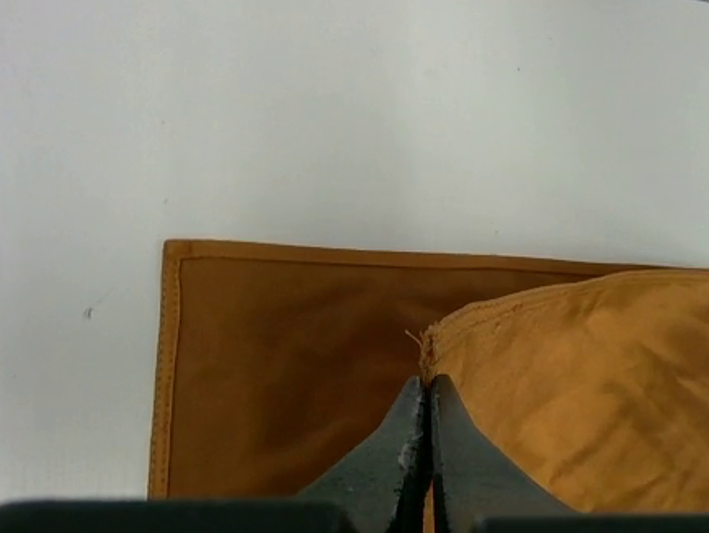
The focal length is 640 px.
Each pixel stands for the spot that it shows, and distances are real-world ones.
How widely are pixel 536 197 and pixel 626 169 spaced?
0.218 feet

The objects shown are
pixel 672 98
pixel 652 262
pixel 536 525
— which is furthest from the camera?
pixel 672 98

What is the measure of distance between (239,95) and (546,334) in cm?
19.2

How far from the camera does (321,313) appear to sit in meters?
0.298

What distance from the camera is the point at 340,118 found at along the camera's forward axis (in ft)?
1.079

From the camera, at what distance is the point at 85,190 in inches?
11.44

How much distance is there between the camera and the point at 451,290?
12.45 inches

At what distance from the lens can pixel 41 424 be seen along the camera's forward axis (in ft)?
0.858

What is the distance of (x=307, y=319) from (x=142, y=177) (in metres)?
0.096

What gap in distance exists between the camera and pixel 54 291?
0.276m

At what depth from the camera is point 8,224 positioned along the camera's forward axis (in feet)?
0.918

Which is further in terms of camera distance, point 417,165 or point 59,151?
point 417,165

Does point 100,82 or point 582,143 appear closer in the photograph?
point 100,82

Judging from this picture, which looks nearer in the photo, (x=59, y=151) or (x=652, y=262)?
(x=59, y=151)

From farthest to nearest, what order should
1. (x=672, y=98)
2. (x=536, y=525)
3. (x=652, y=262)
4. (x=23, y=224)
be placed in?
(x=672, y=98)
(x=652, y=262)
(x=23, y=224)
(x=536, y=525)

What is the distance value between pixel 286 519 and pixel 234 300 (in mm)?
261

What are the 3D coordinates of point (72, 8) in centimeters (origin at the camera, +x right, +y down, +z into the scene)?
(-12.6, -11.6, 31.2)

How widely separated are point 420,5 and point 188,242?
0.184 meters

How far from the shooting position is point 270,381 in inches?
11.19

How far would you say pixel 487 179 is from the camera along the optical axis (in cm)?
34.0

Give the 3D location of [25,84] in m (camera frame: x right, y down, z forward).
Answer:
(-0.141, -0.078, 0.297)

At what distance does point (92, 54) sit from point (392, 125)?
141 mm

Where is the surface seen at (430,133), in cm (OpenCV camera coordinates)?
(4.0, -7.0, 33.9)
